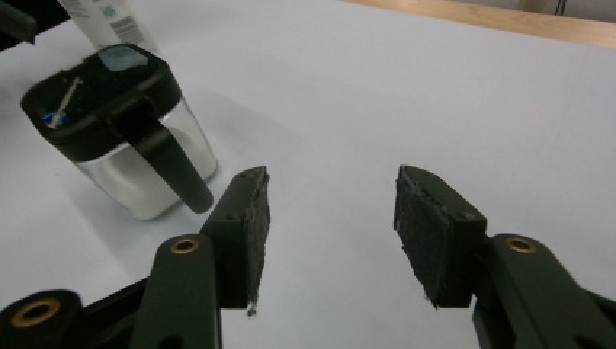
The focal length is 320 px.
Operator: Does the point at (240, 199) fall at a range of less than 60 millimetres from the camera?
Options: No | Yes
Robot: No
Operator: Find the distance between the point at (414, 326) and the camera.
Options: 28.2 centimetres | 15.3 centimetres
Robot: 15.3 centimetres
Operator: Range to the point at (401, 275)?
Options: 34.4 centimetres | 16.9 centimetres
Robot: 16.9 centimetres
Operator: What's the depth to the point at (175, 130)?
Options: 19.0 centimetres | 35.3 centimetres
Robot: 19.0 centimetres
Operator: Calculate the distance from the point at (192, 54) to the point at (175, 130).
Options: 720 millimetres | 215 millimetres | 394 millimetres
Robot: 215 millimetres
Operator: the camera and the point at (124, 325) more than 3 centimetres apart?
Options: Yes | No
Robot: Yes
